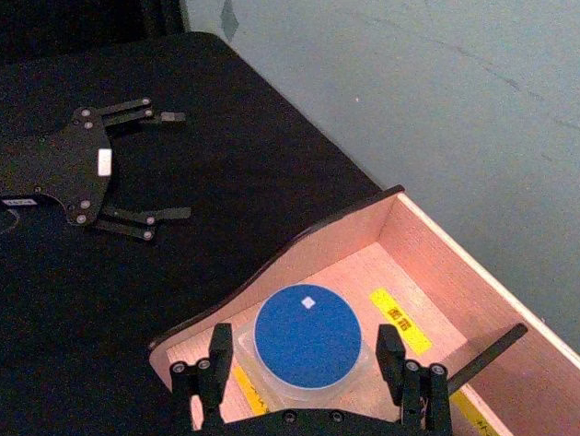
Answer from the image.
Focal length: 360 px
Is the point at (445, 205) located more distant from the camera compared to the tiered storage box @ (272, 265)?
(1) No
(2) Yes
2
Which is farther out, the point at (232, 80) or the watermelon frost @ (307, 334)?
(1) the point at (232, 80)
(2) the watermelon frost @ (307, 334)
1
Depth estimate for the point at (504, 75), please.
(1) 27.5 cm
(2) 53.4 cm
1
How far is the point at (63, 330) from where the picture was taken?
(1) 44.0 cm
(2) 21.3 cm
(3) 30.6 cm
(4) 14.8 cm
3
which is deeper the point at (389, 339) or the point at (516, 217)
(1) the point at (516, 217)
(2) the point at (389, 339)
1
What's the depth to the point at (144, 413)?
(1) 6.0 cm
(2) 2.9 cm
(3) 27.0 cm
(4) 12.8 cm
3
